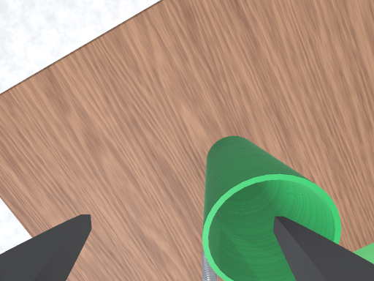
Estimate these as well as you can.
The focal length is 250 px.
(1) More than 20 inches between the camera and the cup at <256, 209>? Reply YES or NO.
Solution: NO
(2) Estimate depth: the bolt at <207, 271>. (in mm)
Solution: Roughly 250 millimetres.
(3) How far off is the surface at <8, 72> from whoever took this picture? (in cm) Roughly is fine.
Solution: 109 centimetres, roughly.
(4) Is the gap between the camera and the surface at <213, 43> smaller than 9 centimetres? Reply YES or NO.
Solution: NO
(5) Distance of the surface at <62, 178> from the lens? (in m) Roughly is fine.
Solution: About 0.24 metres.
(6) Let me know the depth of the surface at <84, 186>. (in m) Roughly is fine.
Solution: About 0.25 metres.
